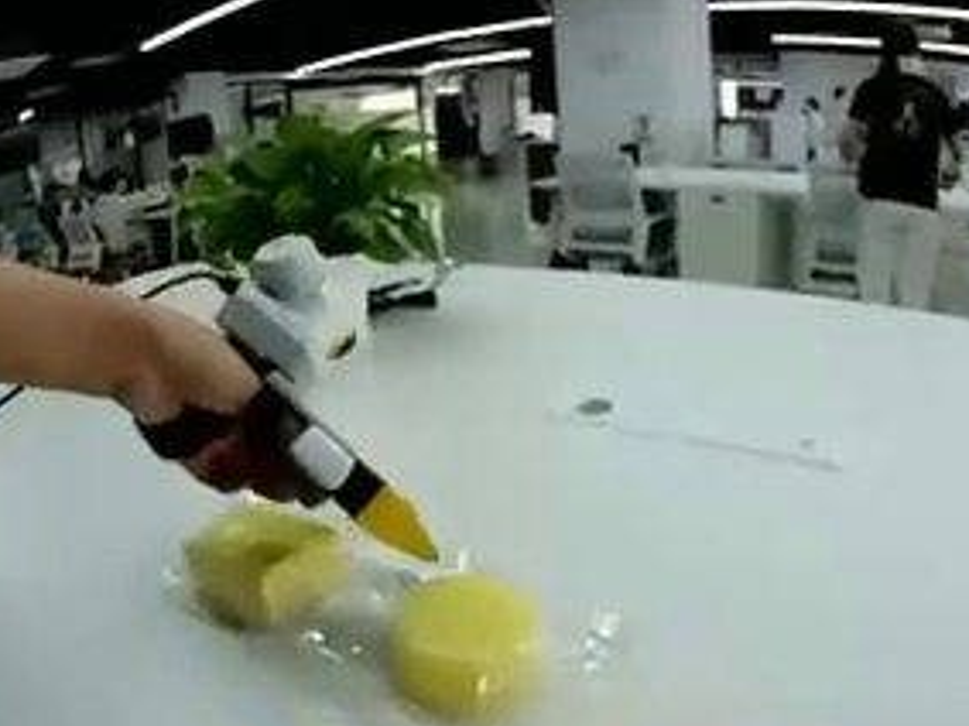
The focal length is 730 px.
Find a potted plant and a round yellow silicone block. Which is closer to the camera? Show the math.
Potted plant: at (344, 186), depth ≈ 85.3 cm
Round yellow silicone block: at (463, 631), depth ≈ 35.6 cm
Compare the depths: 35.6 < 85.3
Closer to the camera: round yellow silicone block
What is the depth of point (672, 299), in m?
1.102
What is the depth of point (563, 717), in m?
0.347
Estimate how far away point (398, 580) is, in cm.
46.6
